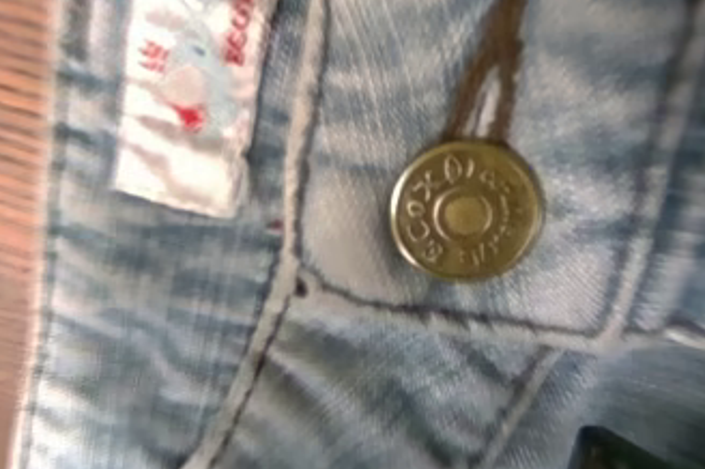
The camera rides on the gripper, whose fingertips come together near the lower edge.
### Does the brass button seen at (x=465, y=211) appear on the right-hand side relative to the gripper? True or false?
True.

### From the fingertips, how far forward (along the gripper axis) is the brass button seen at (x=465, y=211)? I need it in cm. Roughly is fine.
2

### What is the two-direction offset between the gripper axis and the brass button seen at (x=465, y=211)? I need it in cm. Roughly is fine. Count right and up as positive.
(3, 3)

